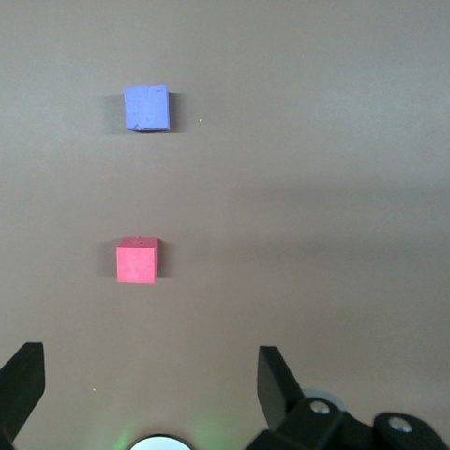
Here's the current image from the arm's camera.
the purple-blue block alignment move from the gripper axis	1.1 in left / 8.3 in up
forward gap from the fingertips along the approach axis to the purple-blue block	14.7 in
